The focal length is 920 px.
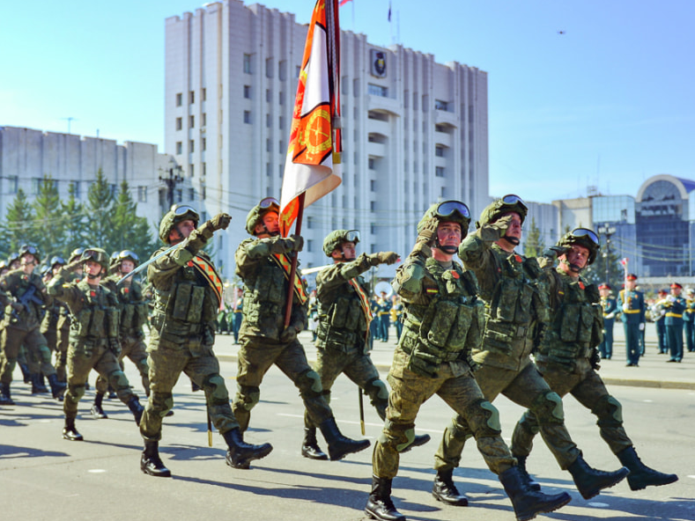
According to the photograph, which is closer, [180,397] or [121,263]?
[121,263]

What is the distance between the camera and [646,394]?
1474 cm

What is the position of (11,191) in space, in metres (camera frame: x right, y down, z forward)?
(-25.79, -5.31, 68.82)

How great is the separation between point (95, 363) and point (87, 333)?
14.8 inches

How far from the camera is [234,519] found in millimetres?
6266

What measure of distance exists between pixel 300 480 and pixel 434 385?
2.19 metres

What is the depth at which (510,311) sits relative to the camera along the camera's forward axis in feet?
21.5

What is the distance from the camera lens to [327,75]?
8.28 m

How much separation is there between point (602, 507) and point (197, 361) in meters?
3.42

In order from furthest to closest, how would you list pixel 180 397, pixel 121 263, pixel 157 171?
pixel 157 171 > pixel 180 397 > pixel 121 263

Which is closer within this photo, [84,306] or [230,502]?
[230,502]

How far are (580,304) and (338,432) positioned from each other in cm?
247

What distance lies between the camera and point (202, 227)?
7.31 metres

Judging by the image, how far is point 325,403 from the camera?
8201 millimetres

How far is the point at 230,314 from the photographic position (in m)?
35.6

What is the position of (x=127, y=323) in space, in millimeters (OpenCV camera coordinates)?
(-2819, 808, 11584)

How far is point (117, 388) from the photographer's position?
9985mm

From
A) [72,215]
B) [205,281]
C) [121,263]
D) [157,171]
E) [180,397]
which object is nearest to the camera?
[205,281]

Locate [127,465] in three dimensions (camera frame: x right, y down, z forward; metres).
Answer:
(-2.02, 1.89, 8.32)

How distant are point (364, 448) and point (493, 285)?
2203mm

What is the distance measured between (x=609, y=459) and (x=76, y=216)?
189 ft

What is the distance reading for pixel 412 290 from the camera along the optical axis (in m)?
5.84

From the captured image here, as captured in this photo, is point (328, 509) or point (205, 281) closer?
point (328, 509)
